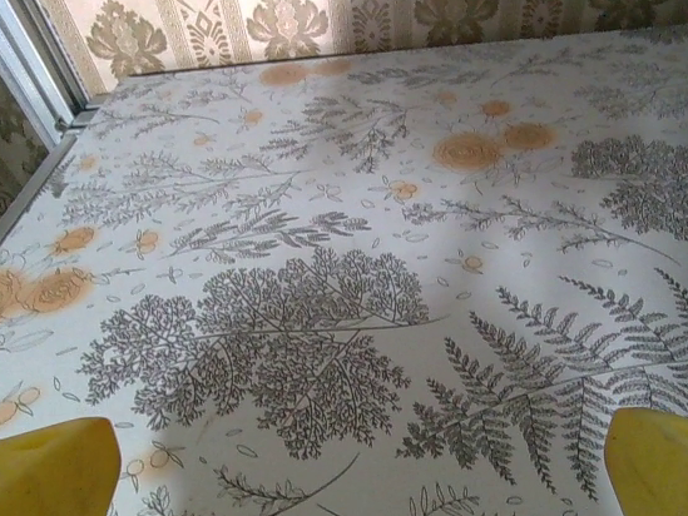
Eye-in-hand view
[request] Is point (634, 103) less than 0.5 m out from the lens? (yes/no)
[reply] Yes
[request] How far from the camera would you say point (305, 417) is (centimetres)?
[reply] 18.9 cm
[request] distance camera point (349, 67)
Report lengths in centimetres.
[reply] 39.9 cm
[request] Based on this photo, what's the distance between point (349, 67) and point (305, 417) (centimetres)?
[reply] 30.4 cm
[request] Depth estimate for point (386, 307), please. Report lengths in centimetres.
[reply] 22.2 cm
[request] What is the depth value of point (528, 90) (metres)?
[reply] 0.342 m
